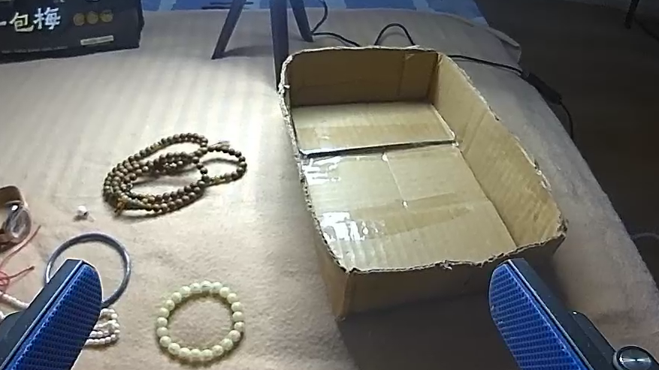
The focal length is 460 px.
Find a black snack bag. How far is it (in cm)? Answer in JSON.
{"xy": [52, 0], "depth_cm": 52.5}
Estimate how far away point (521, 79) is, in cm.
54.3
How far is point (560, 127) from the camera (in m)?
0.47
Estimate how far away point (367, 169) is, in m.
0.39
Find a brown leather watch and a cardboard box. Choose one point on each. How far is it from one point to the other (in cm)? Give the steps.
Brown leather watch: pixel (6, 200), depth ≈ 34.6 cm
Cardboard box: pixel (424, 193), depth ≈ 37.1 cm
Offset in the image plane ≈ 36.1 cm
Depth offset = 37.1 - 34.6 = 2.5 cm
Distance = √(offset in the image plane² + depth offset²) = √(36.1² + 2.5²) = 36.2 cm
